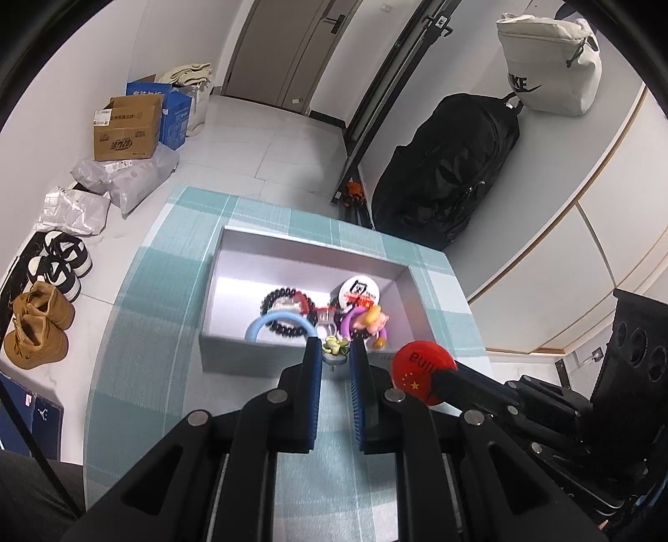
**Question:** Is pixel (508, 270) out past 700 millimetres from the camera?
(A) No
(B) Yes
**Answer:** (A)

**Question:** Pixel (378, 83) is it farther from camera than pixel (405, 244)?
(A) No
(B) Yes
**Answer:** (B)

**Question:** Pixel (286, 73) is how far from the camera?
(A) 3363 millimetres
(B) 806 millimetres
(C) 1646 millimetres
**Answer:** (C)

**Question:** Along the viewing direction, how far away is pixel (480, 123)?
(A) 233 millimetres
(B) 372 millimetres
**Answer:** (B)

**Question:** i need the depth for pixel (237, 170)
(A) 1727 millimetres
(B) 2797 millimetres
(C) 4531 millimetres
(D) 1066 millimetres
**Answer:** (D)

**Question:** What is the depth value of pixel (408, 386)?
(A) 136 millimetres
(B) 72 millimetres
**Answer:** (A)

